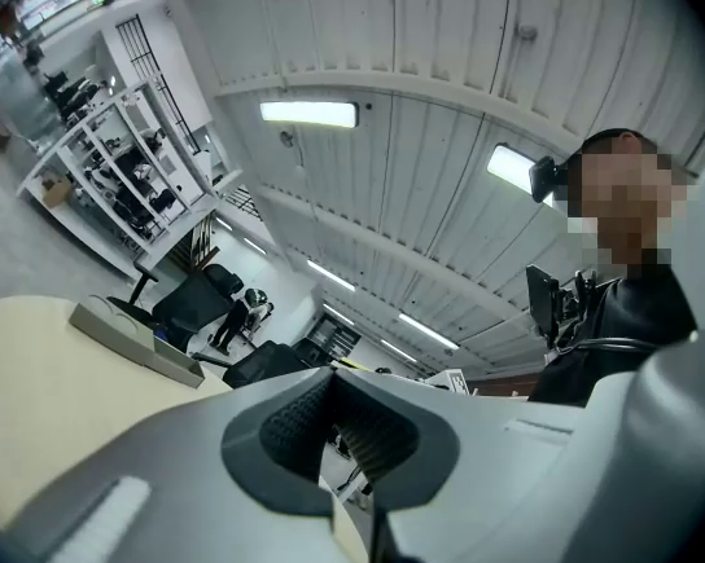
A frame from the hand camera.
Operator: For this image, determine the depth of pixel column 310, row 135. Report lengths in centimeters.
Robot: 194.9 centimeters
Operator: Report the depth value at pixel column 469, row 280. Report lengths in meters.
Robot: 2.395 meters
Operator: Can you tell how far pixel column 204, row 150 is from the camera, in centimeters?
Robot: 586.2 centimeters
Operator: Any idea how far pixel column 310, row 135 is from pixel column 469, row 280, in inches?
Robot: 106.3 inches
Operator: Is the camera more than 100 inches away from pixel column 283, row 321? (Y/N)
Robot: Y
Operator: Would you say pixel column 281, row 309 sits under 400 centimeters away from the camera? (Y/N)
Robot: N
